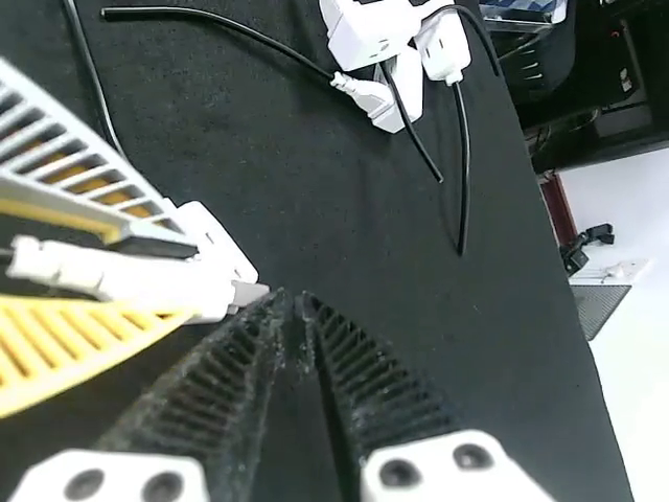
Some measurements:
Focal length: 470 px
pixel (273, 309)/pixel (71, 64) closer to camera: Pixel (273, 309).
nearer item, pixel (643, 53) vs pixel (71, 348): Pixel (71, 348).
range to pixel (397, 274): 310 mm.
pixel (619, 99) or pixel (498, 189) in front: Pixel (498, 189).
3D distance between pixel (273, 309) and pixel (397, 274): 205 mm.
